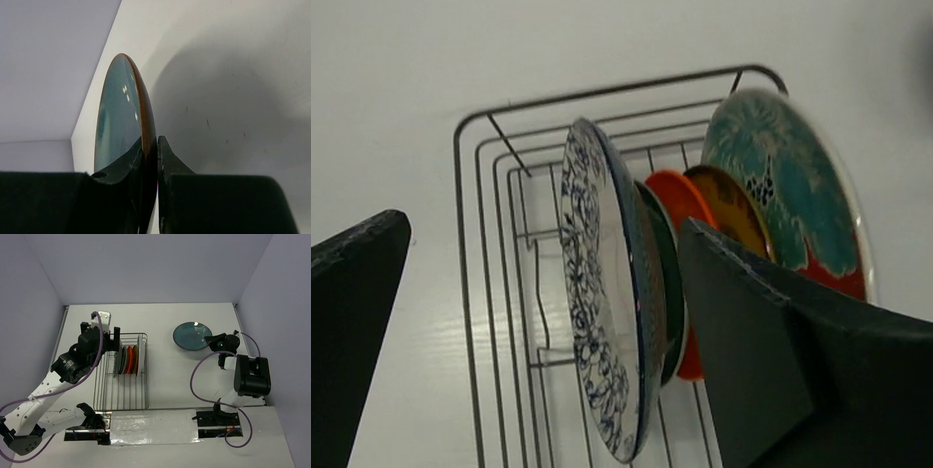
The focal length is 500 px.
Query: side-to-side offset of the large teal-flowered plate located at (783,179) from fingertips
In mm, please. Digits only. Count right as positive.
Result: 147
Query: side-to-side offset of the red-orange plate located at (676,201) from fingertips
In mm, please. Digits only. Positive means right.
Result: 85
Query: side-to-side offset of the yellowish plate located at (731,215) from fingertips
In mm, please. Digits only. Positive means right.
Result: 120
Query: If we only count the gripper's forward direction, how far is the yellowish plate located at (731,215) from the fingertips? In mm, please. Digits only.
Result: 106
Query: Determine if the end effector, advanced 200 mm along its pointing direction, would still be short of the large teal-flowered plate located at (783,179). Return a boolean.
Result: False
